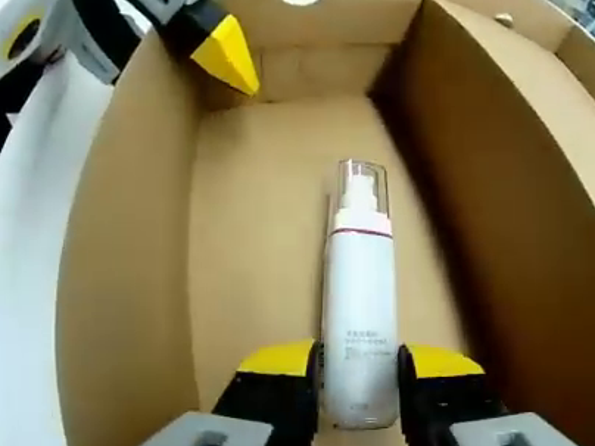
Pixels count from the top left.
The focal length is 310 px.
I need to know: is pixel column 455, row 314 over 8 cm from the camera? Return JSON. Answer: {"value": true}
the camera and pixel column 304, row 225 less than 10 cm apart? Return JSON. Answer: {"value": false}
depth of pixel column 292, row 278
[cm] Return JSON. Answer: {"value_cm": 15.4}
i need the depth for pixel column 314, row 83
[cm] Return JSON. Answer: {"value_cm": 19.7}
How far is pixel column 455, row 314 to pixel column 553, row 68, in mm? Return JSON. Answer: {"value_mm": 177}
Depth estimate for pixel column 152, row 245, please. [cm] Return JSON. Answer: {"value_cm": 12.2}
